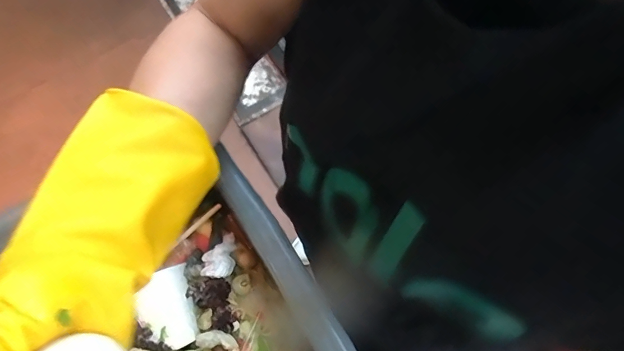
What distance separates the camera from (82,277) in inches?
7.96

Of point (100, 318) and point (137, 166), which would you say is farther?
point (137, 166)

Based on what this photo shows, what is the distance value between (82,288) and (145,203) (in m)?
0.057

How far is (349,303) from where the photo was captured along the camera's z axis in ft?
1.550

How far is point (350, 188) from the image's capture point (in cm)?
27.1

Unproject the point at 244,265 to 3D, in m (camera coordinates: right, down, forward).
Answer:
(-0.076, 0.101, 0.462)

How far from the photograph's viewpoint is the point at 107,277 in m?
0.214

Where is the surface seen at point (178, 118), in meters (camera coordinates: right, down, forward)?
(-0.089, -0.038, 0.274)

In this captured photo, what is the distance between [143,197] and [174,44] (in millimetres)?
125

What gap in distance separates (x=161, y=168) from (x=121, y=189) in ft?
0.089

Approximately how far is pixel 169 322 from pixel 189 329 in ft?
0.072

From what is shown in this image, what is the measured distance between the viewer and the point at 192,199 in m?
0.284

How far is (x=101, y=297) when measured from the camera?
208 millimetres

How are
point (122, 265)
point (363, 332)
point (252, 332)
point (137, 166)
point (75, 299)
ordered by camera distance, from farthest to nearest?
point (363, 332)
point (252, 332)
point (137, 166)
point (122, 265)
point (75, 299)

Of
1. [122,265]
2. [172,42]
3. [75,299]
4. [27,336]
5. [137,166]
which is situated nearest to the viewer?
[27,336]

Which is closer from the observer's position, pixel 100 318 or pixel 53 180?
pixel 100 318

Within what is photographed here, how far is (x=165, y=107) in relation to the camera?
0.275 metres

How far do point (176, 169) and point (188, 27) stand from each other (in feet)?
0.391

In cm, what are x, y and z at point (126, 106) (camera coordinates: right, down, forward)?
(-11.9, -4.5, 26.6)

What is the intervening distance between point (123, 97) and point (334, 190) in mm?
151

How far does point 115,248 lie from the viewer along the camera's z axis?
0.728ft

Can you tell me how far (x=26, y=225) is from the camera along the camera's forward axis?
0.210 meters
